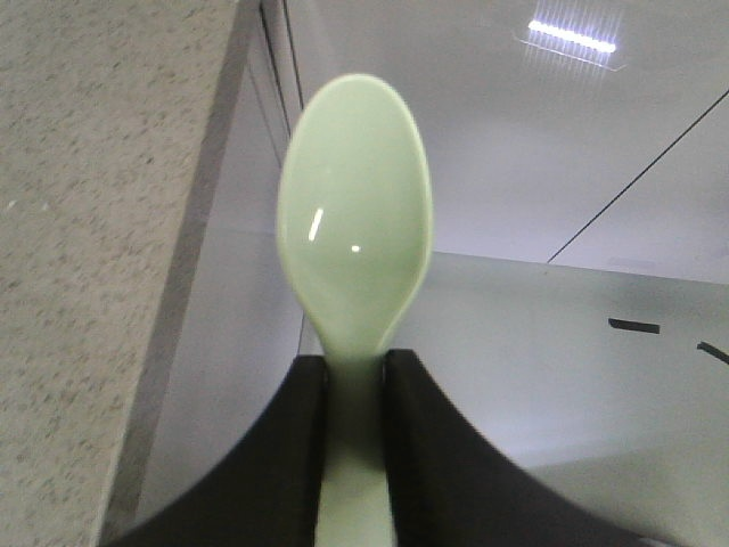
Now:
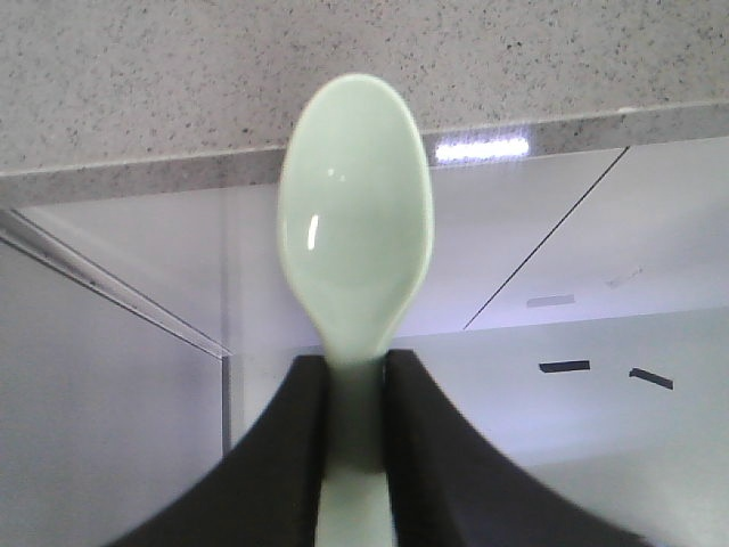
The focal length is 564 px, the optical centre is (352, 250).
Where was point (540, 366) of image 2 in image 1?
[610, 321]
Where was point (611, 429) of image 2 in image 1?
[668, 393]
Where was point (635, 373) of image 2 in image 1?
[702, 346]
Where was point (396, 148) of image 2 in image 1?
moved
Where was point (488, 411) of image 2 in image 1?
[550, 350]
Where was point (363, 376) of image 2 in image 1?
moved
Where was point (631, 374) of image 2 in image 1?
[699, 347]
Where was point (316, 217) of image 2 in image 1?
moved
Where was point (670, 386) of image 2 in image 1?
out of view
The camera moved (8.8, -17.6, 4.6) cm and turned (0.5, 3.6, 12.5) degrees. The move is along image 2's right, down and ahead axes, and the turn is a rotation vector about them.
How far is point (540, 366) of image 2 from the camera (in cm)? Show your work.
Same point in image 1: (610, 321)
Lens distortion: small
Without the rotation = (610, 321) rotated by (-0.5, -3.6, -12.5) degrees = (578, 272)
Shift in y = 272 - 366 = -94 px
Pixels from centre = 272 - 250 = 22 px
Depth = (focal length × move down - pixels from centre × move ahead) / shift = (564 × (-17.6) - 22 × 4.6) / (-94) = (-9926.4 - 101.2) / (-94) = -10027.6 / (-94) = 106.7 cm
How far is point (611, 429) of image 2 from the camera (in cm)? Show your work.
Same point in image 1: (668, 393)
Lens distortion: small
Without the rotation = (668, 393) rotated by (-0.5, -3.6, -12.5) degrees = (647, 328)
Shift in y = 328 - 429 = -101 px
Pixels from centre = 328 - 250 = 78 px
Depth = (focal length × move down - pixels from centre × move ahead) / shift = (564 × (-17.6) - 78 × 4.6) / (-101) = (-9926.4 - 358.8) / (-101) = -10285.2 / (-101) = 101.8 cm
